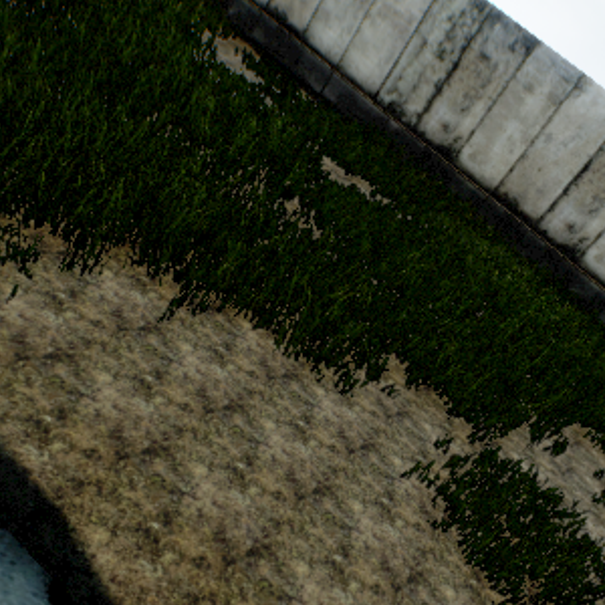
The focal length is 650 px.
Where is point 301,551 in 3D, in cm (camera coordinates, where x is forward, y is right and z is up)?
(434, -1, -177)

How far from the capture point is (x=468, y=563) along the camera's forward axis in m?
5.20

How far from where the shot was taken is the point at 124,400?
465 cm

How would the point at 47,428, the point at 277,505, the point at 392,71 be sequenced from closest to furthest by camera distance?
the point at 47,428
the point at 277,505
the point at 392,71

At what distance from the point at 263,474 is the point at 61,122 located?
178 inches

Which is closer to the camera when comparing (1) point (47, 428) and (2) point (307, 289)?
(1) point (47, 428)

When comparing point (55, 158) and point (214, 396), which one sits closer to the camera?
point (214, 396)

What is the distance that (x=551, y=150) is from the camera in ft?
49.1

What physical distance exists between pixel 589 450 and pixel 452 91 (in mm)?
9642

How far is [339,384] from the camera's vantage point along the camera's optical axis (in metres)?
6.55

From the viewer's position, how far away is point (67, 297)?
528 centimetres

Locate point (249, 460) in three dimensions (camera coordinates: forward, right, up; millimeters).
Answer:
(4836, -413, -1235)

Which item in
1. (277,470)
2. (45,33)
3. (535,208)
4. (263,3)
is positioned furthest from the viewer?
(263,3)

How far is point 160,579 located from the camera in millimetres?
3555

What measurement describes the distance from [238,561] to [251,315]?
3.12m

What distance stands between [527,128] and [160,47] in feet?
27.3

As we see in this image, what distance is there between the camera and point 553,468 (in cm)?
776

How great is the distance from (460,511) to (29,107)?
19.0 feet

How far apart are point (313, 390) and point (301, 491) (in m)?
1.45

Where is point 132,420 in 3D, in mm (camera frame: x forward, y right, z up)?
(4521, -1214, -858)

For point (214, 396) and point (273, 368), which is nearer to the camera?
point (214, 396)

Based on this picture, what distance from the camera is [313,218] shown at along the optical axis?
10067 mm

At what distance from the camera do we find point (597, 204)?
14.7 meters
